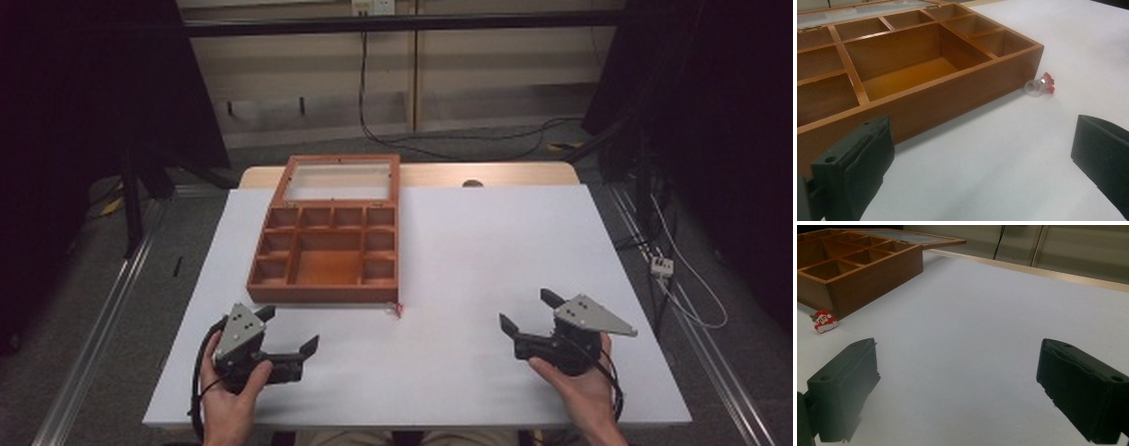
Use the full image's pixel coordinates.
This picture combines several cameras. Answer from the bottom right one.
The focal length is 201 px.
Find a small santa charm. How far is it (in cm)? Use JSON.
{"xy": [825, 322], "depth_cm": 23.5}
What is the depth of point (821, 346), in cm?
22.0
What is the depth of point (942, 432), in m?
0.147
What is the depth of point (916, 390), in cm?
17.6
